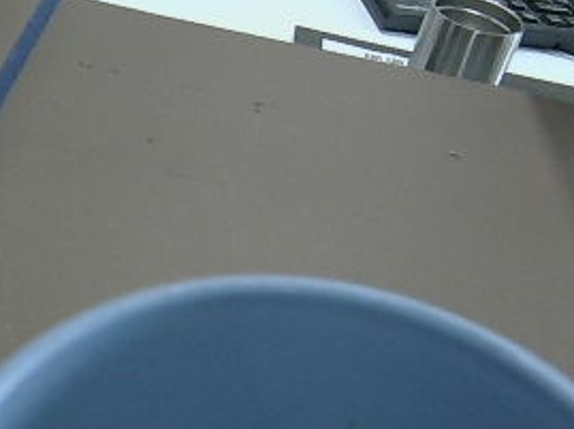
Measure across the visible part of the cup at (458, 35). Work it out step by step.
Physical span ≈ 5.5 cm
Edges: (422, 26), (515, 49)
Span in the image = √((515 − 422)² + (49 − 26)²) = 96 px
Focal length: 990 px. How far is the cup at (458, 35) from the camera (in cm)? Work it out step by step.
Depth = focal length × physical span / span in the image = 990 × 5.5 / 96 = 56.7 cm
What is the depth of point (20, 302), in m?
0.357
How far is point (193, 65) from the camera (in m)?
0.519
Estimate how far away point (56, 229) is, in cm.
39.2
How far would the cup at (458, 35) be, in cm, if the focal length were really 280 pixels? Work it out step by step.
Depth = focal length × physical span / span in the image = 280 × 5.5 / 96 = 16.0 cm
